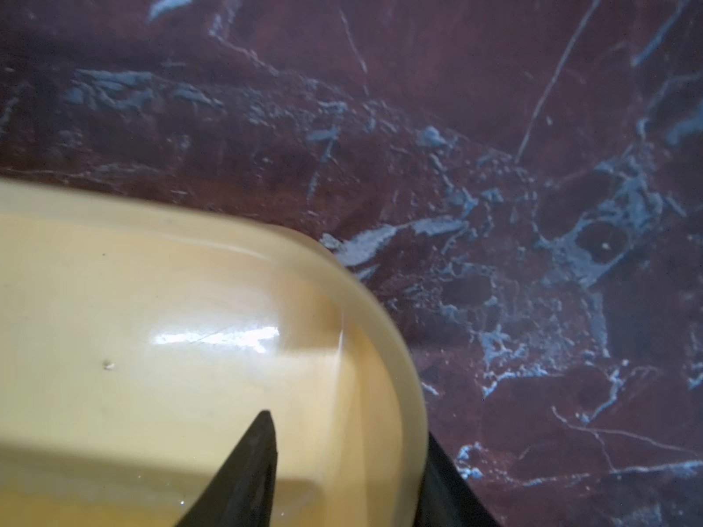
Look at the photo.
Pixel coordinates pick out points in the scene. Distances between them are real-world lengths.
The distance separating point <354, 69> and point <9, 354> is roughly 18.7cm.
In the real scene, point <41, 301> and point <23, 373> are separated by 3.6cm, point to point.
Looking through the camera, point <335, 171> is about 11.8cm away.
Seen from the camera, point <41, 301> lies at a depth of 11.9cm.
The distance of point <550, 125> from point <335, 171> is about 8.4cm.
